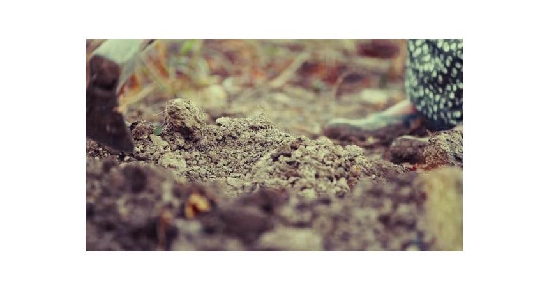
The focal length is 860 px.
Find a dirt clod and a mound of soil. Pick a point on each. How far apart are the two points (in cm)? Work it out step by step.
Dirt clod: pixel (185, 118), depth ≈ 154.2 cm
Mound of soil: pixel (243, 155), depth ≈ 154.4 cm
Difference across the image ≈ 12.3 cm
Depth difference = 154.4 - 154.2 = 0.2 cm
Straight-line distance = √(difference across the image² + depth difference²) = √(12.3² + 0.2²) = 12.3 cm
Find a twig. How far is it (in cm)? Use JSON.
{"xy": [289, 71], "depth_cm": 206.2}
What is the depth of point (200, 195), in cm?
128.7
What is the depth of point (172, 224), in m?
1.271
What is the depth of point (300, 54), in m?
2.072
